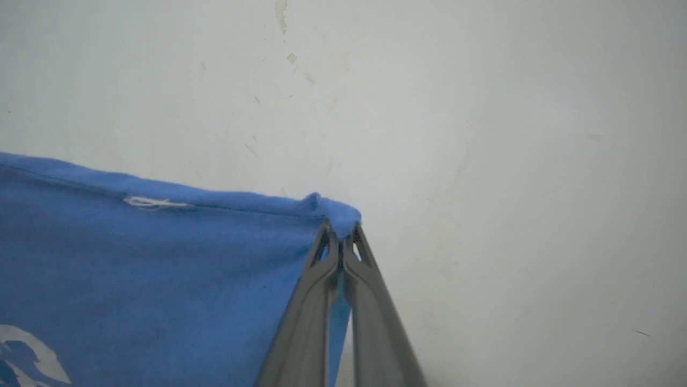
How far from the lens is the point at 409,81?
0.44 m

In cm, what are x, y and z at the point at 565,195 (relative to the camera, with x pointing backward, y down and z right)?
(-41.5, -2.9, 35.4)

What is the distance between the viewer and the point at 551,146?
15.93 inches

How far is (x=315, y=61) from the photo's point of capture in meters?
0.47

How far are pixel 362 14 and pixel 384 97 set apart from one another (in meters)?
0.14

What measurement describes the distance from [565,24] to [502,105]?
13.2 cm

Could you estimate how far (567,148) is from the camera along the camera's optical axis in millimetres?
398

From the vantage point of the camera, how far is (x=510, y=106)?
41.1 cm

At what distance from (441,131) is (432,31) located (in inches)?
6.20

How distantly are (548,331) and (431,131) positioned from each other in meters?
0.42

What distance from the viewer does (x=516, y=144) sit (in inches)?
16.53

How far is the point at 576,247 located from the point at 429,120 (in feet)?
1.06

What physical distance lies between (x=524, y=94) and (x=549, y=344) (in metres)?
0.45

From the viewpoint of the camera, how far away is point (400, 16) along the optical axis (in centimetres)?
42.4

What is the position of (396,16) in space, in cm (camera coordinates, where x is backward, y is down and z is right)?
(-42.6, -32.3, 8.5)

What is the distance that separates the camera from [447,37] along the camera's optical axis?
412mm

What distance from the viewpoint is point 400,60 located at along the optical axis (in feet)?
1.44

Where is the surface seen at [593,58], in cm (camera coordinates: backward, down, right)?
(-36.2, -22.4, 35.9)
